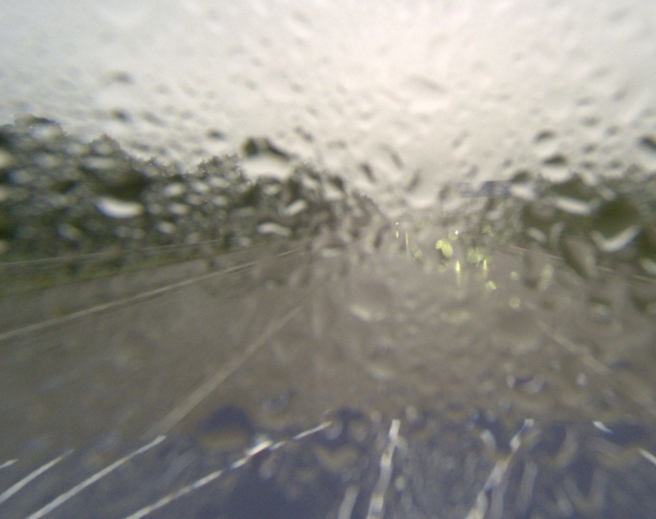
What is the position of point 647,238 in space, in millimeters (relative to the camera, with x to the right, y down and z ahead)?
(9091, -554, 9709)

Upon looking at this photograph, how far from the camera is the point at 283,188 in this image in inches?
2217

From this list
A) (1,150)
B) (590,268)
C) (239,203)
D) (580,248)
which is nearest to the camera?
(590,268)

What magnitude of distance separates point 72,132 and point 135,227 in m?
13.0

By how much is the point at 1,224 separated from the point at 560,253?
124 feet

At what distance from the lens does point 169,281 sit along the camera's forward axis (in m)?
13.1

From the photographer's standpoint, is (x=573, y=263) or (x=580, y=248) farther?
(x=580, y=248)

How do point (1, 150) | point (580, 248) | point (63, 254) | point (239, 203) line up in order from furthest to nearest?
point (63, 254), point (1, 150), point (239, 203), point (580, 248)

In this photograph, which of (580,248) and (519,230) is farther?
(519,230)

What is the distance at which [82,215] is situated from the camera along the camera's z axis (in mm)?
47378

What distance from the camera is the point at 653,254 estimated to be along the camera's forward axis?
29.0 feet

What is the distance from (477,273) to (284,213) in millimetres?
32316

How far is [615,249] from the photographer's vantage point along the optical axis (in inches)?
417

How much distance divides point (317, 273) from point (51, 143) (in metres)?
43.9

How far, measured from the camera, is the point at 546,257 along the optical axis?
45.0 feet

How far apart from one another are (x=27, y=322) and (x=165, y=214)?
4931cm

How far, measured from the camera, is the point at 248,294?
32.5 feet

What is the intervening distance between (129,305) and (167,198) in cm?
4617

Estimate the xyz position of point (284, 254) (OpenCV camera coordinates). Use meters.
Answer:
(-1.95, -0.33, 20.58)

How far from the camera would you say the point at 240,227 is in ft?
113

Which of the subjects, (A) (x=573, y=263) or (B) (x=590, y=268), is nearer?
(B) (x=590, y=268)

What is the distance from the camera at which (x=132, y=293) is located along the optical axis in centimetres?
1116

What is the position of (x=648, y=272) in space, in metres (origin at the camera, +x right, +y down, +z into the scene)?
(8.40, 0.38, 9.01)
